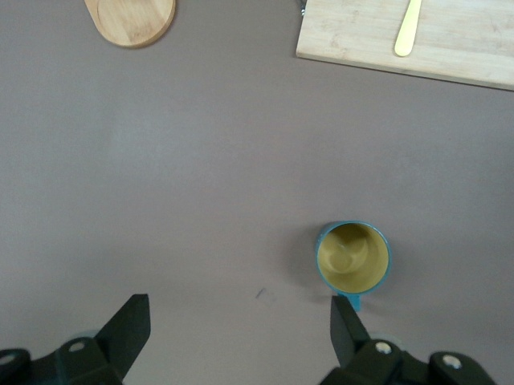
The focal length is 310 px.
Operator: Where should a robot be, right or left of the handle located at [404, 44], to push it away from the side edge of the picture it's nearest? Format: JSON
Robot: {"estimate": "right"}
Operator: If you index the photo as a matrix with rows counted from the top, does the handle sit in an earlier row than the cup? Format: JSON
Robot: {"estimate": "yes"}
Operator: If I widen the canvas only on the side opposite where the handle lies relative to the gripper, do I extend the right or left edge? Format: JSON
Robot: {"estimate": "left"}
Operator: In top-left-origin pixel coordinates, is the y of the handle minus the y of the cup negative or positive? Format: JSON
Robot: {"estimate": "negative"}
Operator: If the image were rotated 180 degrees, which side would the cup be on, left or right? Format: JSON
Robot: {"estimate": "left"}
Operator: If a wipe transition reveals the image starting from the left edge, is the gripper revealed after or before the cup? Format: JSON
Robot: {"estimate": "before"}
